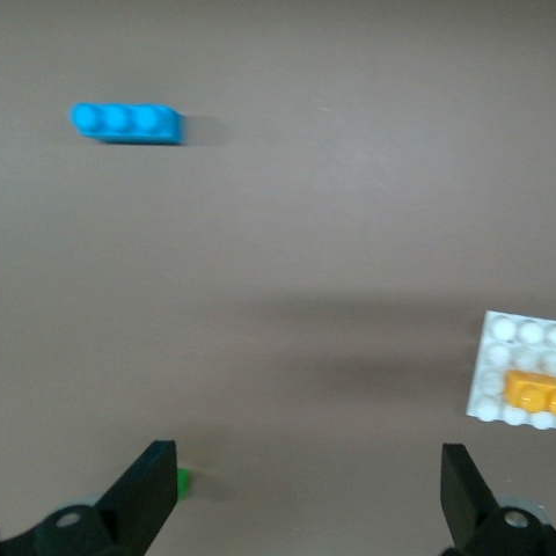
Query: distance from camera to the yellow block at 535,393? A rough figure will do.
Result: That's 47 centimetres.
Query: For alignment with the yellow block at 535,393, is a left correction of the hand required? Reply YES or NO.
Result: NO
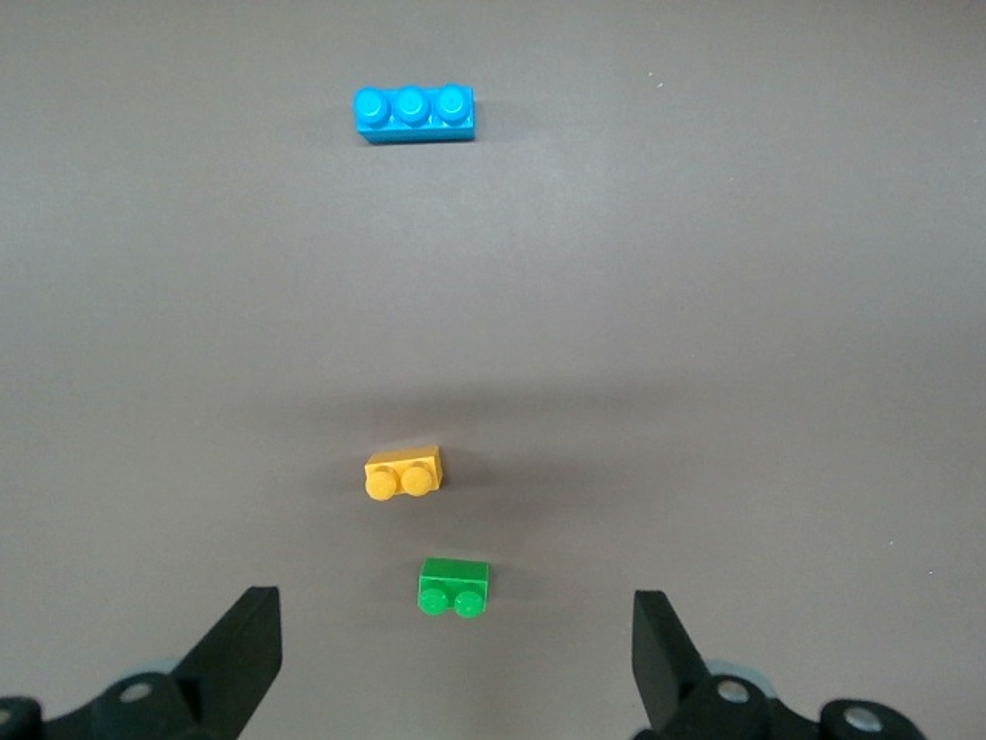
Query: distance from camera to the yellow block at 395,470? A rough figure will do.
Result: That's 52 centimetres.
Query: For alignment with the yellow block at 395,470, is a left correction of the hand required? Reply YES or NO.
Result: YES
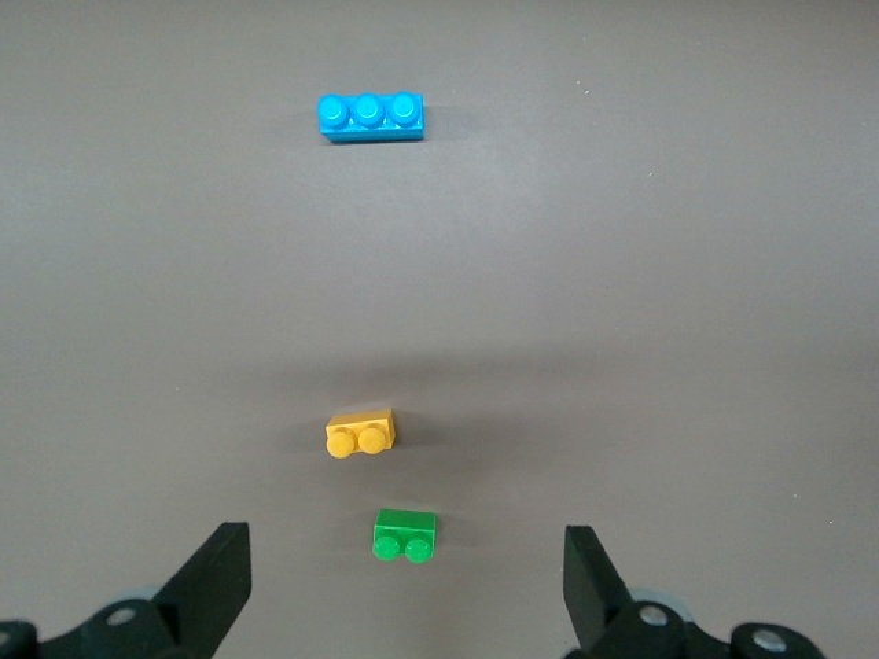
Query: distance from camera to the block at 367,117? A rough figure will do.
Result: That's 46 centimetres.
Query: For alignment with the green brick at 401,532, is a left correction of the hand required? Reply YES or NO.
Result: YES
